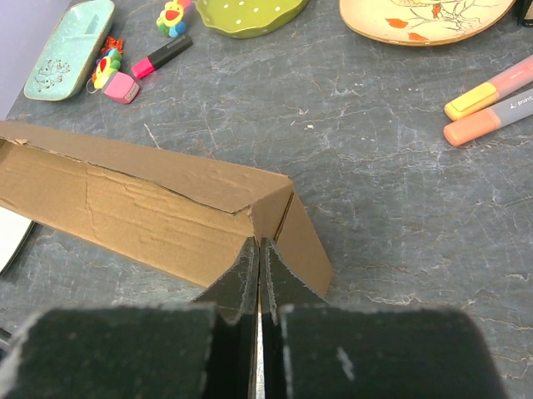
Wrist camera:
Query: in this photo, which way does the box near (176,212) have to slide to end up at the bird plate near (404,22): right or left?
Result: right
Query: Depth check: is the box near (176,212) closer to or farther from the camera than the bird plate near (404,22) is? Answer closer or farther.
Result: closer
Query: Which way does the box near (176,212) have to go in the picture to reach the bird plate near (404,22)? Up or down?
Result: up
